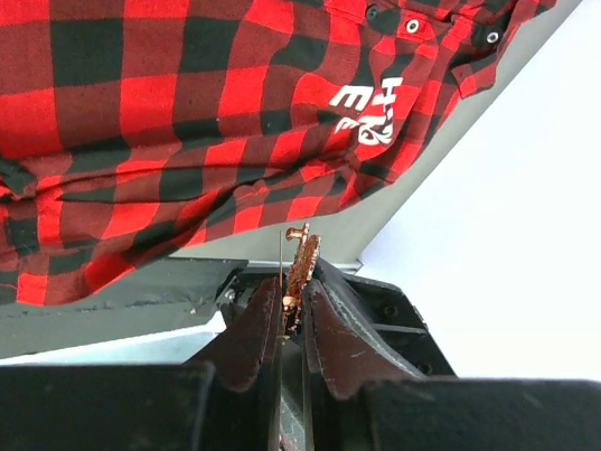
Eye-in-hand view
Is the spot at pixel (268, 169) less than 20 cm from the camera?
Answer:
nope
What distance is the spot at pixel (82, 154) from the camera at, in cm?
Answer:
26.3 cm.
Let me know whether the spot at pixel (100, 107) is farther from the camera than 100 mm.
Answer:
yep
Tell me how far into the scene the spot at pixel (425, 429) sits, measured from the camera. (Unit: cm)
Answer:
Roughly 3.1 cm.
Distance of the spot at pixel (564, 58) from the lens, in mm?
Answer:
I'd say 726 mm.
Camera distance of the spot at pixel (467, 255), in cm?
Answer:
The depth is 77.4 cm.
